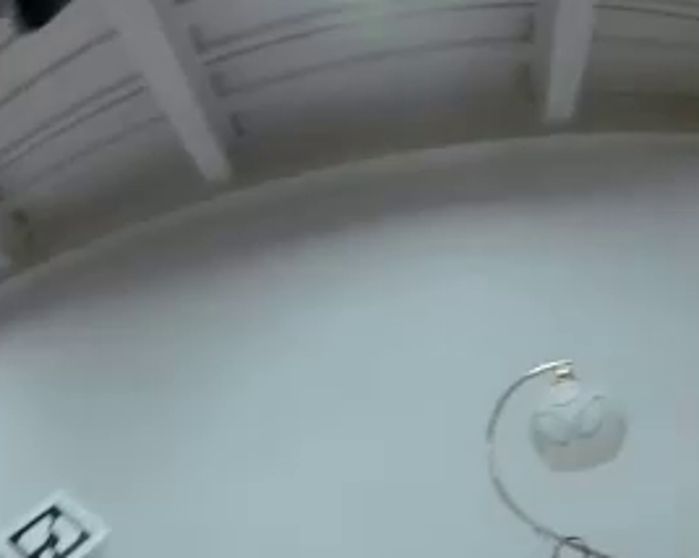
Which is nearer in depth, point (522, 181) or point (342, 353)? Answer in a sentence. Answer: When point (522, 181) and point (342, 353) are compared by distance to the camera, the closer is point (342, 353).
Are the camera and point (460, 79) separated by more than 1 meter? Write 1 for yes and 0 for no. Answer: 1
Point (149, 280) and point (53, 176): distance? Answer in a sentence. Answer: Point (53, 176) lies at a distance from point (149, 280) of about 1.00 meters.
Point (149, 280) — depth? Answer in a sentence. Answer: Point (149, 280) lies at roughly 1.91 meters from the camera.
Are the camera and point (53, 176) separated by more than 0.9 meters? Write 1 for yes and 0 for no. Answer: 1
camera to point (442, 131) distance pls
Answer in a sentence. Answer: The distance from the camera to point (442, 131) is 2.04 meters.
